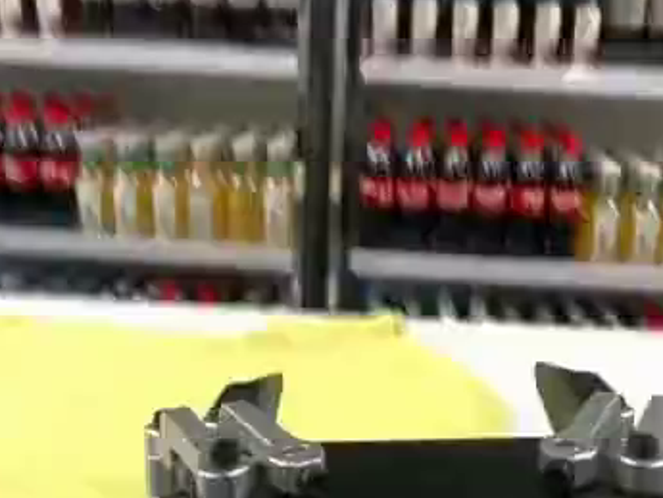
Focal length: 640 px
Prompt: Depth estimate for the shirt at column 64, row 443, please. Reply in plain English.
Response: The range from the camera to the shirt at column 64, row 443 is 46.9 cm.

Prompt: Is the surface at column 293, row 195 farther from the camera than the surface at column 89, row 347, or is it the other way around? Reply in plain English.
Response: Depth comparison of the surface at column 293, row 195 and the surface at column 89, row 347: the farther is the surface at column 293, row 195.

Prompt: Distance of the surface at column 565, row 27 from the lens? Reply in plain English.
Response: In this image, the depth of the surface at column 565, row 27 is roughly 112.4 cm.

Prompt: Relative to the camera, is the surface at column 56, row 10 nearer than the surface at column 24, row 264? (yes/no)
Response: yes

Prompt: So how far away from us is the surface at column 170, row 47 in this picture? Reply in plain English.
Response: The range from the camera to the surface at column 170, row 47 is 117.7 cm.

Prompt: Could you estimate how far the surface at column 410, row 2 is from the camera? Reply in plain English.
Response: The surface at column 410, row 2 is at a depth of 115.3 cm.

